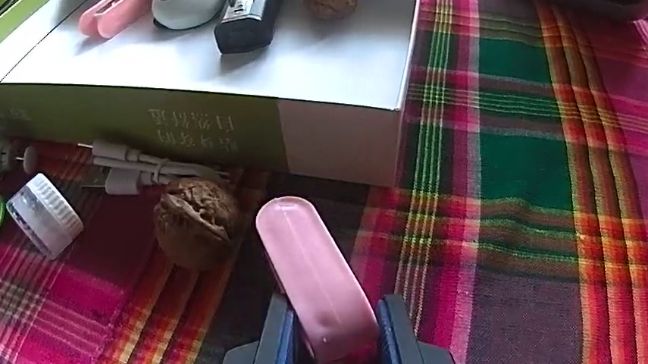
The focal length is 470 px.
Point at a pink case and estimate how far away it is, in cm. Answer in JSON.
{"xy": [313, 274], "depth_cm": 11.4}
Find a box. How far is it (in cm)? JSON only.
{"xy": [199, 123], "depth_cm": 15.4}
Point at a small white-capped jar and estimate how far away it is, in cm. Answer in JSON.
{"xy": [45, 214], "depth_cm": 13.5}
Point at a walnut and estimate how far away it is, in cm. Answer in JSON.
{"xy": [195, 221], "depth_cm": 13.0}
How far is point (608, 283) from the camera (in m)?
0.133
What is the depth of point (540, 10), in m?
0.243
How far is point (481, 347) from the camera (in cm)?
12.4
